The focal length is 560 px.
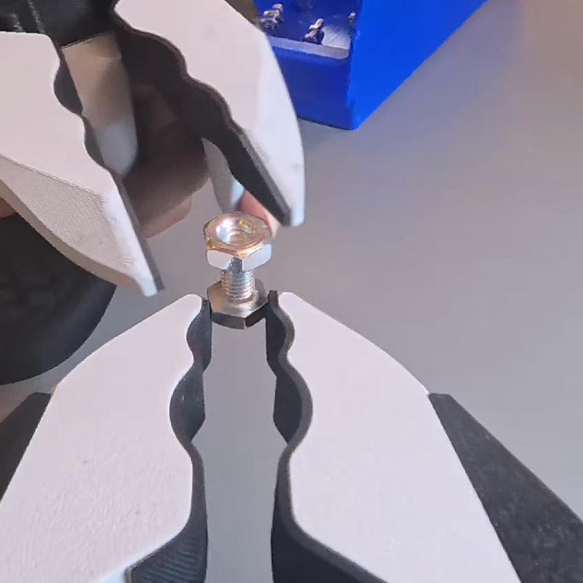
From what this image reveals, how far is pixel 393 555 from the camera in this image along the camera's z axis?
0.07 metres

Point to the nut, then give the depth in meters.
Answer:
[235, 235], 0.122 meters

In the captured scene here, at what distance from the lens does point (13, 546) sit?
64 millimetres

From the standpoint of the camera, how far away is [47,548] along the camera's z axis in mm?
64

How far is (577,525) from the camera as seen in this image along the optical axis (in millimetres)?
74

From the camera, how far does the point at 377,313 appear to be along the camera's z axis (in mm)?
249

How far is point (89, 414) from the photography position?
8.6cm
